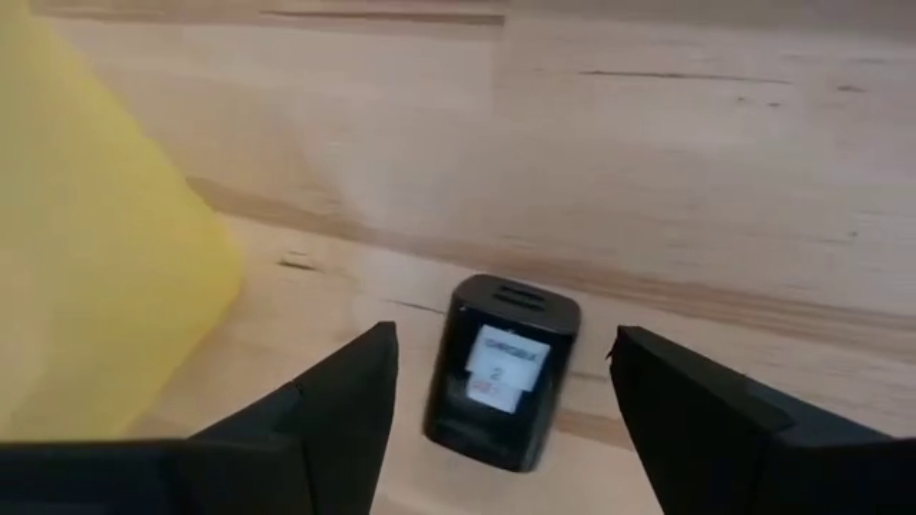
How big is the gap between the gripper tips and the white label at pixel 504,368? It measures 0.3 inches.
